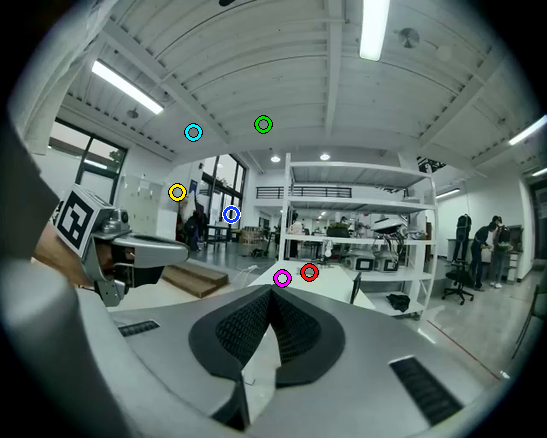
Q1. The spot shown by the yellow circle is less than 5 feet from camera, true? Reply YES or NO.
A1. NO

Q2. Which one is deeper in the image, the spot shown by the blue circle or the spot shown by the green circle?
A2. the spot shown by the blue circle

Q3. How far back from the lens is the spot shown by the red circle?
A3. 2.7 feet

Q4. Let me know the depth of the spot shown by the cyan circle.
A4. 6.9 feet

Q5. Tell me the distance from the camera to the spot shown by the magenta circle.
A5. 2.5 feet

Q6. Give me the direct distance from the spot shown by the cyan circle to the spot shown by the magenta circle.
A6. 10.0 feet

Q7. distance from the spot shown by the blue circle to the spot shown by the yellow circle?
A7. 10.1 feet

